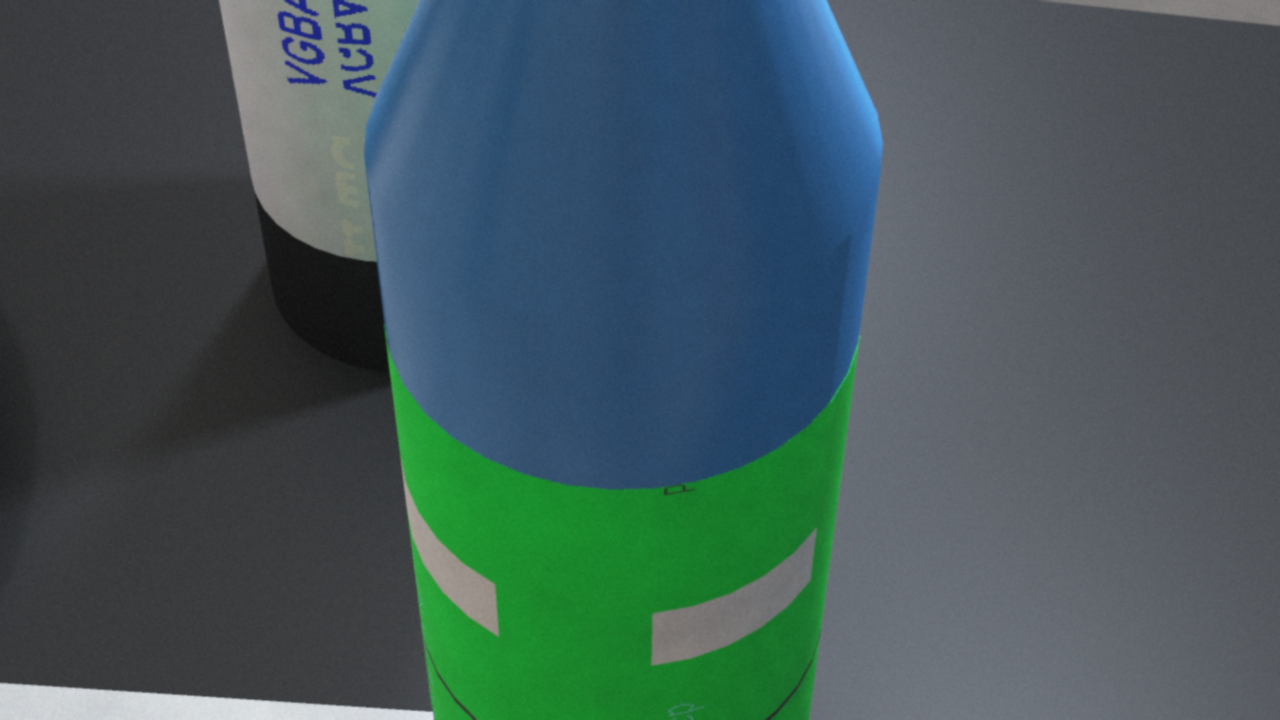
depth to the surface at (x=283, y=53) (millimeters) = 444
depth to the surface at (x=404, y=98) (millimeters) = 280
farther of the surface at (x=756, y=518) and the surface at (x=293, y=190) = surface at (x=293, y=190)
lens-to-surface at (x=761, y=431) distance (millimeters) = 298
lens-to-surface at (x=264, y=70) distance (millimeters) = 453
